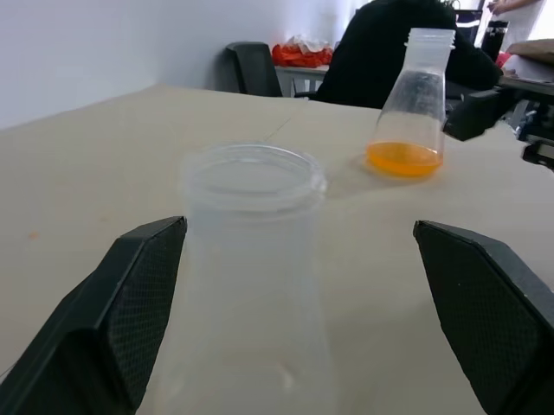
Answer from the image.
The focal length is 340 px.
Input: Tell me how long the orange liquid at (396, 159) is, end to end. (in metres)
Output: 0.087
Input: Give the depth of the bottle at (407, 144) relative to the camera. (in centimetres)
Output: 39.4
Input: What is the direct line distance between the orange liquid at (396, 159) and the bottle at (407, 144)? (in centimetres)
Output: 2.1
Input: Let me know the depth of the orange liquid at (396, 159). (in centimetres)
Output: 40.6
